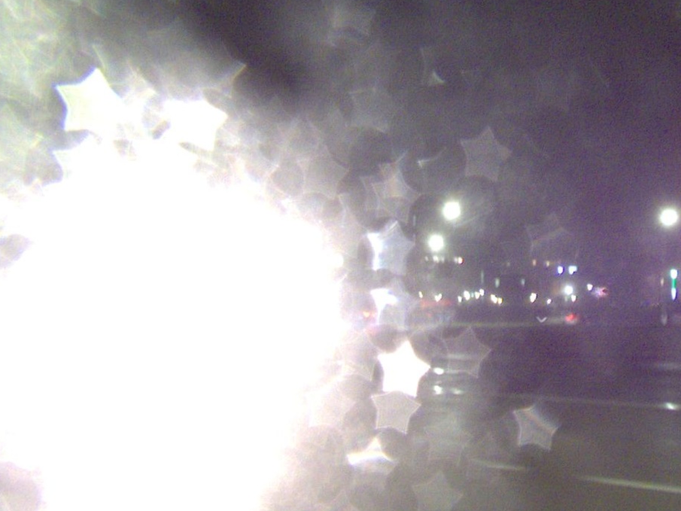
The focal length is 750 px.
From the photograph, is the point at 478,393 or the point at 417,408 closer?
the point at 417,408

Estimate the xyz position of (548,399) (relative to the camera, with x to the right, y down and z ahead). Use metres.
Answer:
(3.13, 2.08, 10.87)

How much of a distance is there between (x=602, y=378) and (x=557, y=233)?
65771 millimetres

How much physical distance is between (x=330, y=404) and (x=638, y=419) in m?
4.45

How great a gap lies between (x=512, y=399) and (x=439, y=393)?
159cm

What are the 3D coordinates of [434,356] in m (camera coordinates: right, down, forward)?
(2.80, 2.88, 21.79)

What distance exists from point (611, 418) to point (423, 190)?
18.7 m

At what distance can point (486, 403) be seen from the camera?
10781mm

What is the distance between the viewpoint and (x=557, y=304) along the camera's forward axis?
7634cm

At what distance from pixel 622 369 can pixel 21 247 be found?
38.2 meters

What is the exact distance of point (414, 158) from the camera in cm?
2702

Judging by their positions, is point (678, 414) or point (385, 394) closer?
point (678, 414)

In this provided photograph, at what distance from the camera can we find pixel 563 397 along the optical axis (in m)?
10.9

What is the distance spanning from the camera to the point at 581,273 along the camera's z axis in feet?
249

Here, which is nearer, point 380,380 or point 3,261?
point 380,380

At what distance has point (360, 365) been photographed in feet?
62.1

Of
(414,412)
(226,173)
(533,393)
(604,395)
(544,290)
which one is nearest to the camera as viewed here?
(414,412)

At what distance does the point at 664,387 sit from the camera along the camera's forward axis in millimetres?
11593

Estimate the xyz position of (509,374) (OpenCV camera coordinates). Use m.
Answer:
(3.50, 2.39, 15.10)

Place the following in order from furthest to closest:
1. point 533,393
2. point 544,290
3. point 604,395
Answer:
point 544,290, point 533,393, point 604,395

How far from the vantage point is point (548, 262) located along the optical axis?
77461 mm

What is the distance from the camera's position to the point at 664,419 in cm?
870

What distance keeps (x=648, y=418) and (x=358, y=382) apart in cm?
669
